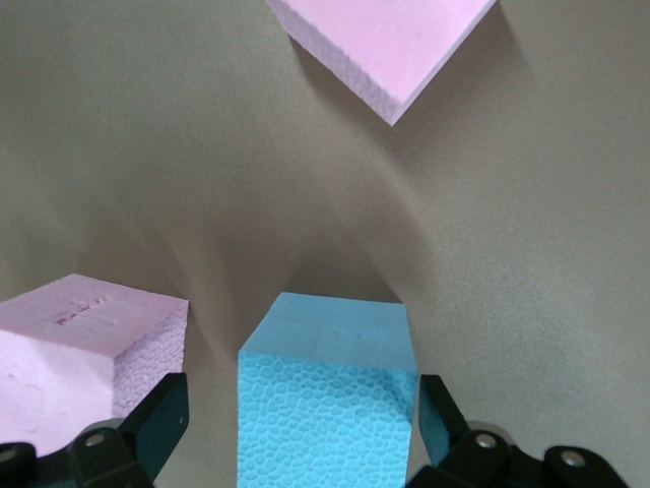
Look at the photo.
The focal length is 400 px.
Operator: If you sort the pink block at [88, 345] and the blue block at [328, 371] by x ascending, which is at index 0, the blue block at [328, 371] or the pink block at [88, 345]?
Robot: The pink block
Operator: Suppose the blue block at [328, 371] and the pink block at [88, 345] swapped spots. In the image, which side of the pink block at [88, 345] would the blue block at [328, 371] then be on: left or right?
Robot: Left
